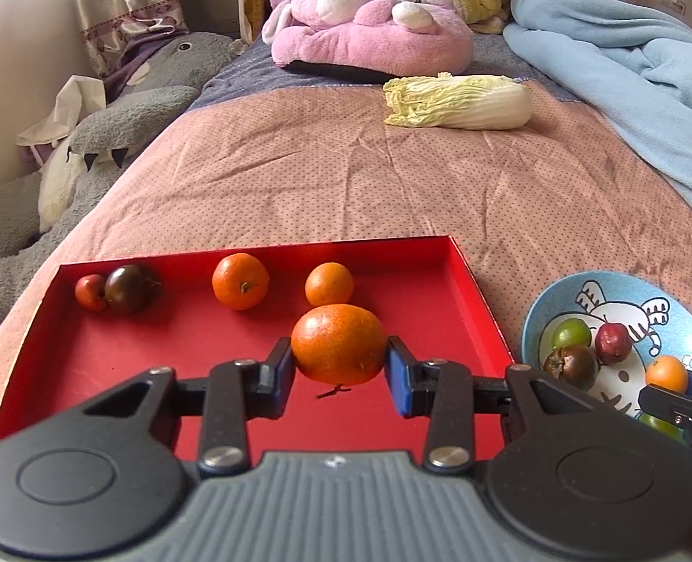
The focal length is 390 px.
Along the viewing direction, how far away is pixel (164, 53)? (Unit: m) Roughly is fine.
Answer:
~1.03 m
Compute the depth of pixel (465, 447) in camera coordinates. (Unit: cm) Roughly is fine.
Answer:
~7 cm
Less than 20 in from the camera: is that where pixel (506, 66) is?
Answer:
no
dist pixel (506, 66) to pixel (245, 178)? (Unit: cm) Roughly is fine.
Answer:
~66 cm
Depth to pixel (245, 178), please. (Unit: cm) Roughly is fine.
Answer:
~40 cm
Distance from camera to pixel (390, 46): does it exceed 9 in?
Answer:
yes
